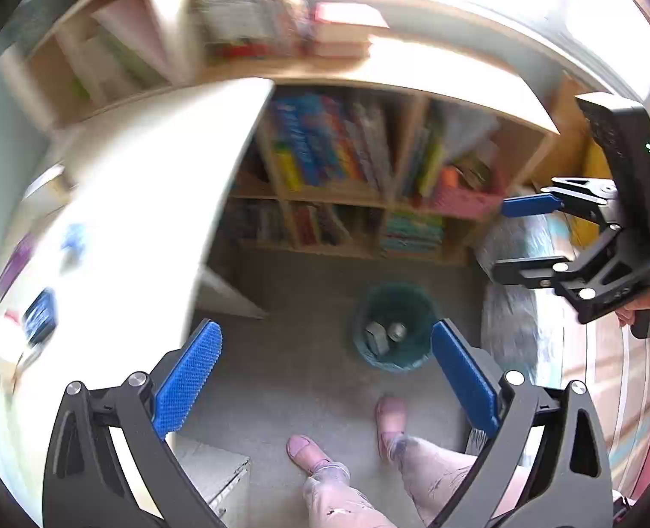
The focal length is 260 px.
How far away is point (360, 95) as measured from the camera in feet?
1.39

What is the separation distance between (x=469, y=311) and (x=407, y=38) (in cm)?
95.0

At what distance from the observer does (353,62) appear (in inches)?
13.70

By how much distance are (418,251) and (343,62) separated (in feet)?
2.37

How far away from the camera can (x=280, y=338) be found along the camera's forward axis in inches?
36.07

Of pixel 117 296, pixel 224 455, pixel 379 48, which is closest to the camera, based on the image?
pixel 117 296

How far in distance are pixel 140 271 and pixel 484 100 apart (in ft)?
1.78

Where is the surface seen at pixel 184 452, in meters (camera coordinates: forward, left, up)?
(0.639, 0.486, -0.658)

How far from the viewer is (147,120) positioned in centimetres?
29.8

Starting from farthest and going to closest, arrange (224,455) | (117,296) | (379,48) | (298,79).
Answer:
(224,455), (379,48), (298,79), (117,296)

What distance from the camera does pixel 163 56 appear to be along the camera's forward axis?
0.28 m

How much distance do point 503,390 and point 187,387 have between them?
10.6 centimetres

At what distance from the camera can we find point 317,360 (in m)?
0.89

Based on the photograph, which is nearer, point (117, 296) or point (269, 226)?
point (117, 296)

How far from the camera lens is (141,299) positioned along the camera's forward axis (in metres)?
0.20

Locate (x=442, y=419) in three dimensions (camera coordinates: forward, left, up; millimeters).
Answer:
(788, -436, -583)

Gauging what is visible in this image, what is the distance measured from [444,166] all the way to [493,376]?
0.61 meters

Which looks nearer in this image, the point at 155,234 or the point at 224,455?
the point at 155,234

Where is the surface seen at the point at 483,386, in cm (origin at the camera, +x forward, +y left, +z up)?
(6.5, -4.9, -3.9)

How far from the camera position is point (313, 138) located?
1.791 ft

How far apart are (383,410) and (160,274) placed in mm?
833

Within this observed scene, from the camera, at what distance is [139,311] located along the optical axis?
0.650 feet

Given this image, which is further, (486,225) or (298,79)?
(486,225)
